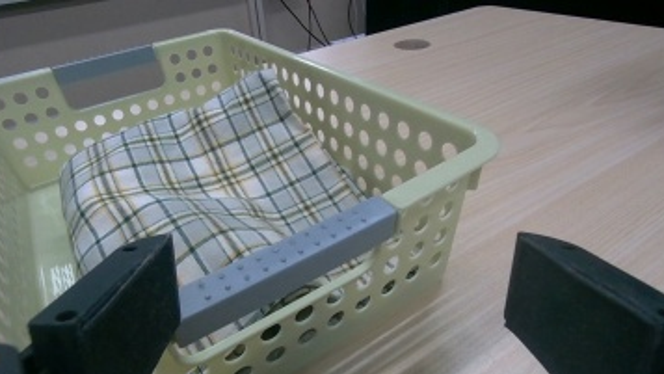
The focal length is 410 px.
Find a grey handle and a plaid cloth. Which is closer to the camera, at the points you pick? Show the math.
Grey handle: pixel (263, 276), depth ≈ 11.4 cm
Plaid cloth: pixel (218, 175), depth ≈ 24.6 cm
Comparison: 11.4 < 24.6
Closer to the camera: grey handle
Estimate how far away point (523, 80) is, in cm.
41.9
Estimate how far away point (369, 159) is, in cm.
23.7
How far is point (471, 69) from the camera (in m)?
0.457
